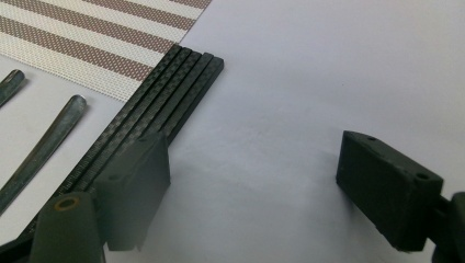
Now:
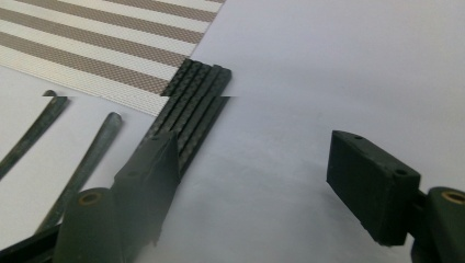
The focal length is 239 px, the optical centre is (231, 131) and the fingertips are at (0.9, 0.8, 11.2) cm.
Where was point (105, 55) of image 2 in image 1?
[82, 35]
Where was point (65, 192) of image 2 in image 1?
[9, 183]
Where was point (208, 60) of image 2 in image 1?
[199, 48]
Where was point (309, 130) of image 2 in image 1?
[299, 126]
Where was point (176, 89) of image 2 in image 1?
[160, 76]
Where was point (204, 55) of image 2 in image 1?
[194, 43]
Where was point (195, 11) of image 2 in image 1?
out of view
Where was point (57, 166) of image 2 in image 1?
[4, 153]
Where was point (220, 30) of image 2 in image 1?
[213, 20]
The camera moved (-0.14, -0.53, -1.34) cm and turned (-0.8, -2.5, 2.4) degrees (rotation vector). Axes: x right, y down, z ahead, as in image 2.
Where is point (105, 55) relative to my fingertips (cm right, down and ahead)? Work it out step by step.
Same point in image 1: (82, 35)
Lens distortion: small
With the camera's turn undone = (82, 35) rotated by (0.8, 2.5, -2.4) degrees = (92, 40)
Parallax in y = 40 - 55 = -15 px
Pixels from centre = 40 - 131 = -91 px
Depth = (focal length * move down - pixels from centre * move ahead) / parallax = (239 * (-0.53) - (-91) * (-1.34)) / (-15) = (-126.67 - 121.94) / (-15) = -248.61 / (-15) = 16.6 cm
Right of the camera = (x - centre x) * depth / focal length = (105 - 231) * 16.6 / 239 = -8.8 cm
Down from the camera = (y - centre y) * depth / focal length = (55 - 131) * 16.6 / 239 = -5.3 cm
Offset = (right, down, depth) - fingertips = (-8.8, -5.3, 16.6) - (0.9, 0.8, 11.2) = (-9.7, -6.1, 5.4) cm
Between the fingers? no
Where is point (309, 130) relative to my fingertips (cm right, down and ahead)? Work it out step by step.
Same point in image 1: (299, 126)
Lens distortion: small
With the camera's turn undone = (299, 126) rotated by (0.8, 2.5, -2.4) degrees = (310, 119)
Parallax in y = 119 - 130 = -11 px
Pixels from centre = 119 - 131 = -12 px
Depth = (focal length * move down - pixels from centre * move ahead) / parallax = (239 * (-0.53) - (-12) * (-1.34)) / (-11) = (-126.67 - 16.08) / (-11) = -142.75 / (-11) = 13.0 cm
Right of the camera = (x - centre x) * depth / focal length = (309 - 231) * 13.0 / 239 = 4.2 cm
Down from the camera = (y - centre y) * depth / focal length = (130 - 131) * 13.0 / 239 = -0.1 cm
Offset = (right, down, depth) - fingertips = (4.2, -0.1, 13.0) - (0.9, 0.8, 11.2) = (3.3, -0.9, 1.8) cm
Between the fingers? no
